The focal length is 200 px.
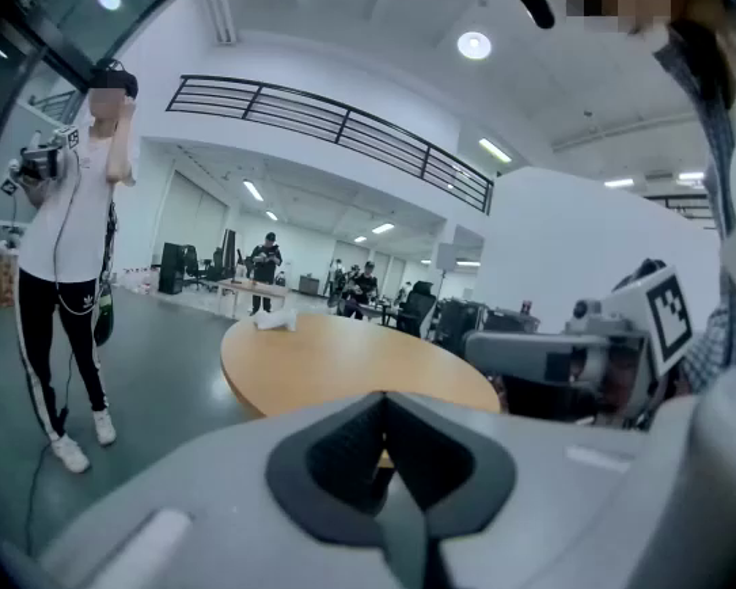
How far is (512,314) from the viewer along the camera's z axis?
1.95 meters

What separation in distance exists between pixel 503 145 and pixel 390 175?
2.79 meters

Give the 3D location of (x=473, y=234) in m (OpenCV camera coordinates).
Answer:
(1.835, -1.060, 3.275)

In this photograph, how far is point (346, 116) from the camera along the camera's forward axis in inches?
95.56

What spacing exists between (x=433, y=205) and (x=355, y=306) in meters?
1.92

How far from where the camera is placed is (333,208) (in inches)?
167.14

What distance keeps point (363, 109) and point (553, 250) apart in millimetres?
3351

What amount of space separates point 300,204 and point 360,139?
7.448 feet

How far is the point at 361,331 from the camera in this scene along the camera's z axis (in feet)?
3.27

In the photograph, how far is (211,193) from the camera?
384.1 cm

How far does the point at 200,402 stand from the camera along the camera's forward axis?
1132 mm

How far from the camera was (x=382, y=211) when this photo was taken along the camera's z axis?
3.91 metres

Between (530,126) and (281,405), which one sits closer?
(281,405)

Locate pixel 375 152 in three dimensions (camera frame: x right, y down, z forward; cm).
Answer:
(10.1, -211.1, 269.5)

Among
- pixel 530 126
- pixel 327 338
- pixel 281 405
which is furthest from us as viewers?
pixel 530 126

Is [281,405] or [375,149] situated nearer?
[281,405]

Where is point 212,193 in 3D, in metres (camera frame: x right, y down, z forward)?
(-3.648, -2.360, 3.882)

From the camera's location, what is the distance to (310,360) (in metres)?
0.55

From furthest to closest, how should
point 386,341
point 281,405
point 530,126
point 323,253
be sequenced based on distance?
point 323,253 → point 530,126 → point 386,341 → point 281,405

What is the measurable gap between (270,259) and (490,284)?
3626 mm

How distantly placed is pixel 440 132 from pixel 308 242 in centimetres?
419.4

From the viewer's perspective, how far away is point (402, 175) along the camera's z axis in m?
2.68

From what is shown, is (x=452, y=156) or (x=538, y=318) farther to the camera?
(x=452, y=156)
